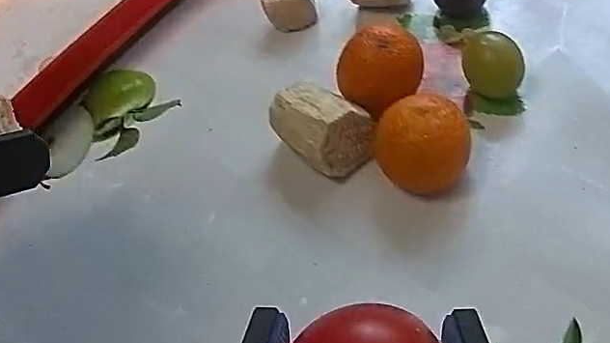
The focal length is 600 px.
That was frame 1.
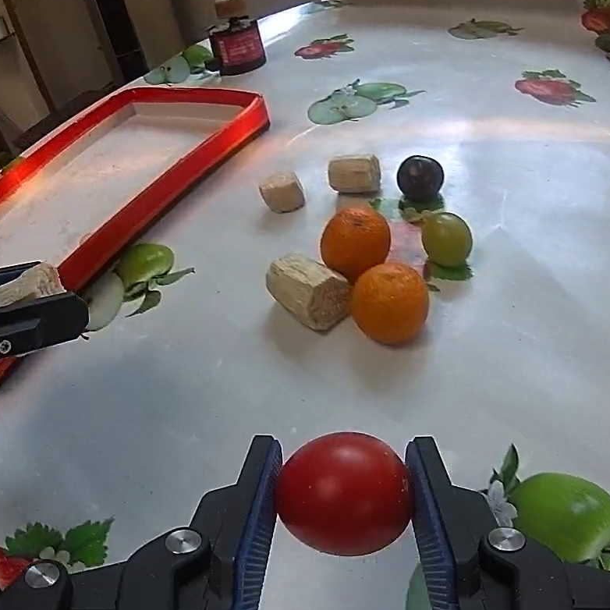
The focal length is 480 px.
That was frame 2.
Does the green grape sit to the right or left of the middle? right
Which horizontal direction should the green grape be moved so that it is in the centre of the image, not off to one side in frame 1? left
